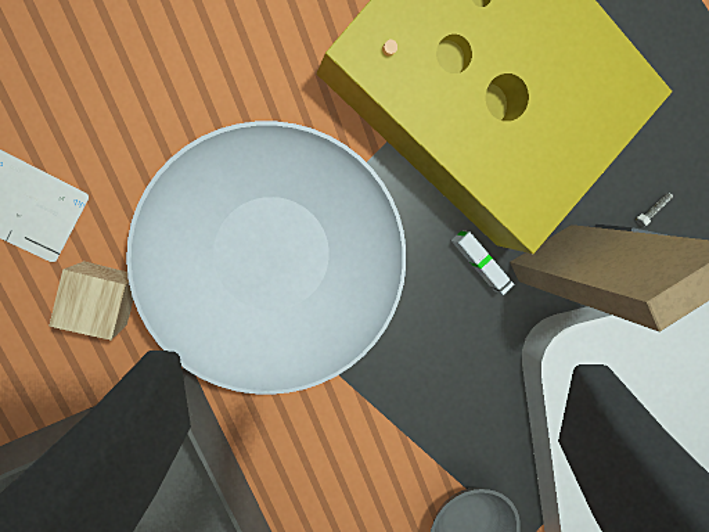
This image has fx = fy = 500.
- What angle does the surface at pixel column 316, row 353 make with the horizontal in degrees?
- 46 degrees
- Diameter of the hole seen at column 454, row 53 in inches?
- 1 inch
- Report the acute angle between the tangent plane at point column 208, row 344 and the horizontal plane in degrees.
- 45 degrees
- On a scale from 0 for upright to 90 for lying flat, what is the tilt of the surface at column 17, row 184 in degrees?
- 90 degrees
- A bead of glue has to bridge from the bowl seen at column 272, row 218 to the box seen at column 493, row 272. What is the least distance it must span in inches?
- 2 inches
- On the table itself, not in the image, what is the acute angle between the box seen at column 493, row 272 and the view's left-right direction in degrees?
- 48 degrees
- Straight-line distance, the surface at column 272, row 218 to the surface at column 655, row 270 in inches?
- 10 inches
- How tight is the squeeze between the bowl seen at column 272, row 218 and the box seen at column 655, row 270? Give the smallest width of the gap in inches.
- 4 inches
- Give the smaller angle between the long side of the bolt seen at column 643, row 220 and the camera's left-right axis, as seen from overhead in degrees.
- 42 degrees
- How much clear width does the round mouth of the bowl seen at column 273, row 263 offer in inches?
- 7 inches
